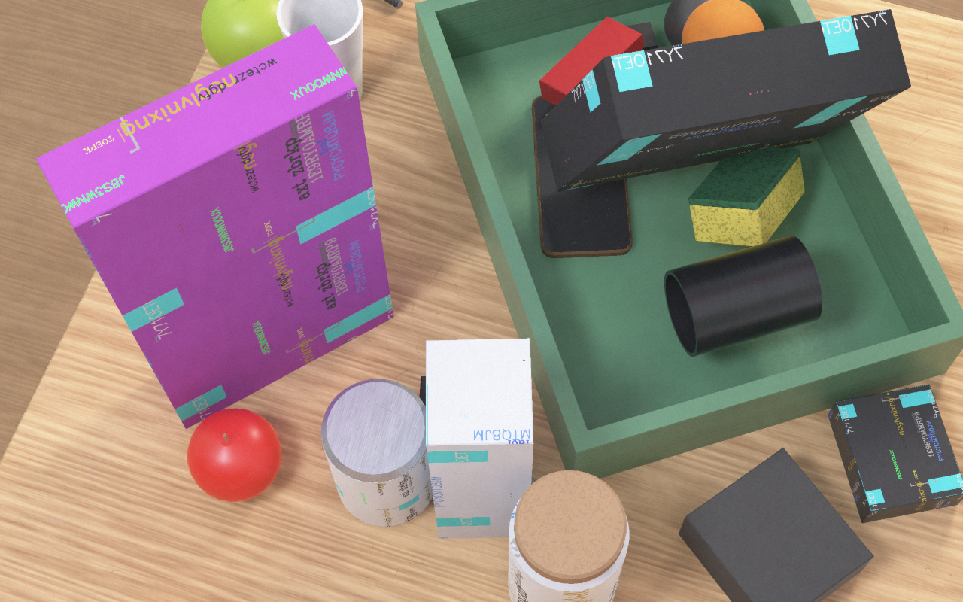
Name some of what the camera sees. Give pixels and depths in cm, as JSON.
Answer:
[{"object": "sponge", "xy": [747, 197], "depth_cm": 107.4}, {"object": "can", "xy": [378, 451], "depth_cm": 96.2}]

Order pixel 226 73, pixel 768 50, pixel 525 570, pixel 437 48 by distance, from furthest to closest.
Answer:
1. pixel 437 48
2. pixel 768 50
3. pixel 525 570
4. pixel 226 73

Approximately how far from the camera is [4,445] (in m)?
2.017

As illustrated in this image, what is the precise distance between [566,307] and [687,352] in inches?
4.30

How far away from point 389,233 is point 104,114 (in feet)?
4.035

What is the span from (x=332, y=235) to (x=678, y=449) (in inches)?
12.00

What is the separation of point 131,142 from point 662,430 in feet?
1.368

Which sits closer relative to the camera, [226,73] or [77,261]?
[226,73]

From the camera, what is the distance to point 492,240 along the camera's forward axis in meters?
1.109

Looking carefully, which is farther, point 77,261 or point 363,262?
point 77,261

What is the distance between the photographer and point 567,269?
3.736 ft

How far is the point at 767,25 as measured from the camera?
4.017 ft

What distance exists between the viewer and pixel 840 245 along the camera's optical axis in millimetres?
1145

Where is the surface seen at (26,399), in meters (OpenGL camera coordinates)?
(-0.643, -0.139, -2.047)

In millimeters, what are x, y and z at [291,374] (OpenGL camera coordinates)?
(-145, -56, -1107)

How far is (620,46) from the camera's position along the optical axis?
3.845 feet

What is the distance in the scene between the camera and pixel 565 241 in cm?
114.0

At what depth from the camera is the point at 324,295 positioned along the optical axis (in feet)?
3.384
